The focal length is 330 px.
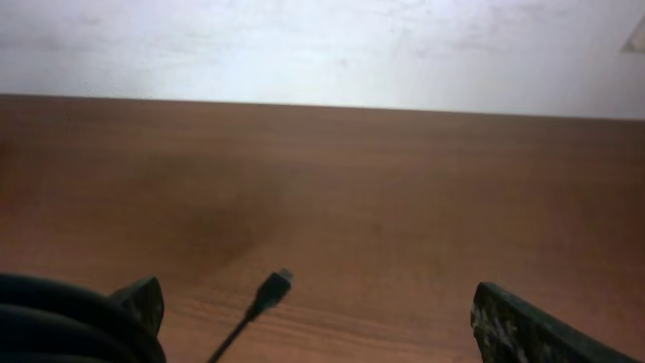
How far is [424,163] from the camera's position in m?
0.540

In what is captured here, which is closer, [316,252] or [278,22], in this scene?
[316,252]

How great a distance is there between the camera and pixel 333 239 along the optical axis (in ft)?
1.534

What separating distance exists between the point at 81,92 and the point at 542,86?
0.925 meters

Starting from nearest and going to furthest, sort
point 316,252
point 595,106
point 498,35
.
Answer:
point 316,252 < point 498,35 < point 595,106

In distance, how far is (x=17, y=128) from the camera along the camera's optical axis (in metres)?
0.682

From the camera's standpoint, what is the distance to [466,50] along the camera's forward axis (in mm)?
516

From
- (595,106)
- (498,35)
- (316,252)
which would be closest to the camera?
(316,252)

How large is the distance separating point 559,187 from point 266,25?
1.723ft

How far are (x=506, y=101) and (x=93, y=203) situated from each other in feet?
2.398

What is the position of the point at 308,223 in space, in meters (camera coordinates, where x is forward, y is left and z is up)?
(0.488, 0.016, -0.064)

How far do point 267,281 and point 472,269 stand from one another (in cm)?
26.9

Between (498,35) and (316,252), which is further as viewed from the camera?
(498,35)

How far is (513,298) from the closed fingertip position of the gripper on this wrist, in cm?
5.0

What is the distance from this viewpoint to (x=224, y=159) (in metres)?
0.581

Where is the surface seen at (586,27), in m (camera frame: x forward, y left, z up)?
(0.461, -0.379, 0.217)

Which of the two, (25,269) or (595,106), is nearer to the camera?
(25,269)

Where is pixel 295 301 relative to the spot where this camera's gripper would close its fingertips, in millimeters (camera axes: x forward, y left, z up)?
(322, 31, -121)

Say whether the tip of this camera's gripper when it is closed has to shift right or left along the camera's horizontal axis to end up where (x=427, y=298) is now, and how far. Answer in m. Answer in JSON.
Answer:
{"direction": "right", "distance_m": 0.134}

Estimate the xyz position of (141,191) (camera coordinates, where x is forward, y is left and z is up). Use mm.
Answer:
(550, 302, -19)

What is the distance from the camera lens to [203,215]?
0.510 m

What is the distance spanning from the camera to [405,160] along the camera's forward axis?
547 mm

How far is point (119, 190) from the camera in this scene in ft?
1.823

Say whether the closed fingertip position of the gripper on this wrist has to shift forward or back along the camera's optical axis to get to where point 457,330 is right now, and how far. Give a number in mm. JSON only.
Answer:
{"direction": "forward", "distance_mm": 287}

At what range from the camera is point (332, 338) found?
38.7cm

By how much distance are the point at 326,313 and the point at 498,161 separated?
0.366 meters

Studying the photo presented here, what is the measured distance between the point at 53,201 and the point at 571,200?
82.7 centimetres
